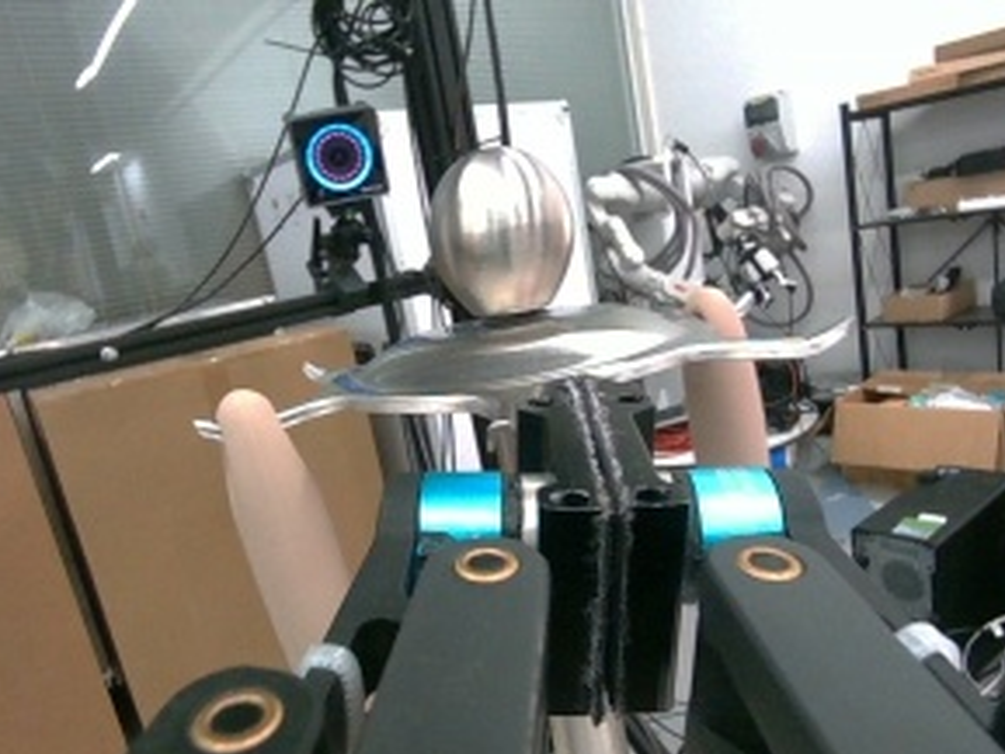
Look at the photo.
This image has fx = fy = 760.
Q1. How wide is the egg-shaped knob, so I know how far to open the claw?
A1. 0.030 m.

Q2. At what distance from the camera does the egg-shaped knob appear?
A2. 0.157 m.

